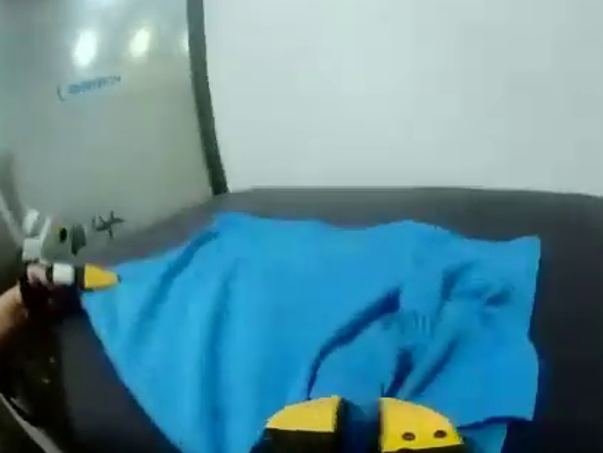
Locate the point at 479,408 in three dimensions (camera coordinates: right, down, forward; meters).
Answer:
(0.079, 0.084, 0.106)

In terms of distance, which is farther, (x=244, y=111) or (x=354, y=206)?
(x=244, y=111)

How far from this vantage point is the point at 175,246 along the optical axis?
21.37 inches

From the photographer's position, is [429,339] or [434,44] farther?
[434,44]

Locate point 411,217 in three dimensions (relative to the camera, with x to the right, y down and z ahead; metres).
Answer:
(0.156, -0.015, 0.425)

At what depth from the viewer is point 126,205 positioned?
972 mm

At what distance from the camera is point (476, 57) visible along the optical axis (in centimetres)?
46.0

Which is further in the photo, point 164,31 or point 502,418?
point 164,31

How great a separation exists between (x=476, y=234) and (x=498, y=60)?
38.2 cm

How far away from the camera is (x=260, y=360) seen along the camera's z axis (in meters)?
0.18

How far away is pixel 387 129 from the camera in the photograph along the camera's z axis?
66.1 cm

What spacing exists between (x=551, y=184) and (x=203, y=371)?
2.019ft

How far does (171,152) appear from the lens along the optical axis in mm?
1070

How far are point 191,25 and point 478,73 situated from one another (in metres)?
1.08

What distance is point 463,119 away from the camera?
0.53 m

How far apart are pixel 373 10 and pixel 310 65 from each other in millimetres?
228

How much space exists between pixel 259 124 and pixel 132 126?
1.547 ft

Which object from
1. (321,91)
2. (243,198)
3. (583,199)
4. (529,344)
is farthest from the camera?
(243,198)

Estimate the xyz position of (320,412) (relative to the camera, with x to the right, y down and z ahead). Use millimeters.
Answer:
(4, 62, 90)

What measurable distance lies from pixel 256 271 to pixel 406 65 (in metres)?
0.54

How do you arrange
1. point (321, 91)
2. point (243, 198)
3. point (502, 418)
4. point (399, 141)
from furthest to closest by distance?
point (243, 198) → point (321, 91) → point (399, 141) → point (502, 418)

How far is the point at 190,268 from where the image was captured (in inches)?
14.57

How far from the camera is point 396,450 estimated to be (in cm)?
6.5
